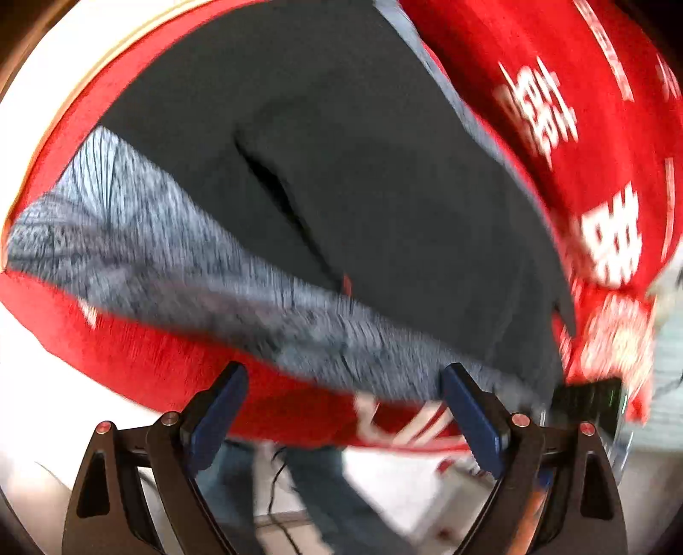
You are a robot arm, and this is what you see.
The point at [263, 463] and the point at [240, 254] differ in depth, and the closer of them is the point at [240, 254].
The z-distance from the camera to the point at [450, 437] is 20.8 cm.
The depth of the point at [565, 244] exceeds that of the point at [164, 356] by 34.9 cm.
The estimated depth of the point at [177, 441] from the camera is 5.8 cm.
The estimated depth of the point at [159, 341] from the camera is 9.7 cm.
